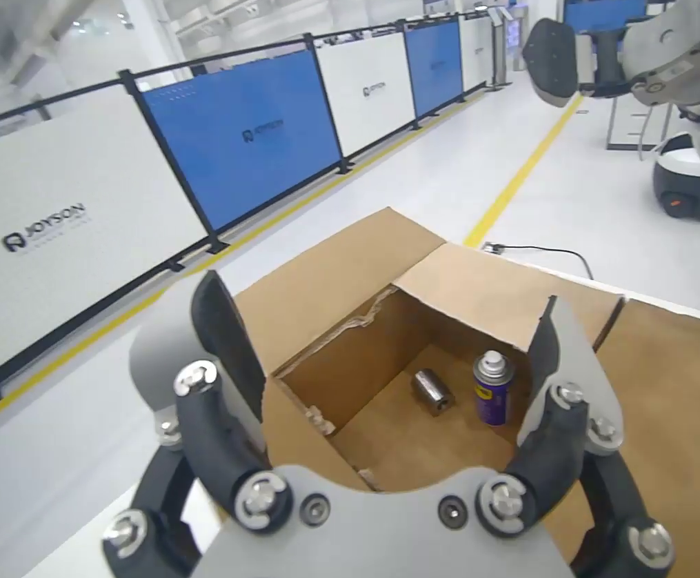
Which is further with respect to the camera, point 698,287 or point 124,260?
point 124,260

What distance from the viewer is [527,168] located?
2.37 meters

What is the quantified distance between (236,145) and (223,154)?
0.12 meters

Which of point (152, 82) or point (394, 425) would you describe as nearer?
point (394, 425)

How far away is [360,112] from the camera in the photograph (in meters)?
3.11

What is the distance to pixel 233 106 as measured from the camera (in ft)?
7.39

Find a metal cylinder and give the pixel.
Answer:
(432, 392)

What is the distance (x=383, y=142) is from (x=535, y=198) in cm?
212.1

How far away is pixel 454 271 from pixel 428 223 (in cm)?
174.7

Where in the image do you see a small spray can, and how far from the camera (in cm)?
(493, 392), 34.8 cm

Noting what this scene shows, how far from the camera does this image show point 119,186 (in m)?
1.91

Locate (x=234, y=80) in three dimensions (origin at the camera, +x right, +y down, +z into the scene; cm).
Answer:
(-78.2, -140.8, 221.2)

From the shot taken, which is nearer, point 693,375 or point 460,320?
point 693,375

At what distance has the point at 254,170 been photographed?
250.2 centimetres

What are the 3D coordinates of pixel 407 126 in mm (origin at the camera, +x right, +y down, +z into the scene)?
(668, -1883, 3703)

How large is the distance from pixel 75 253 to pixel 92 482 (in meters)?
1.22

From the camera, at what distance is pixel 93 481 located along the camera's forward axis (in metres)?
1.22

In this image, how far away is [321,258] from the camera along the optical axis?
456mm

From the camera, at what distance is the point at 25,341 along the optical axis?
177.1 centimetres
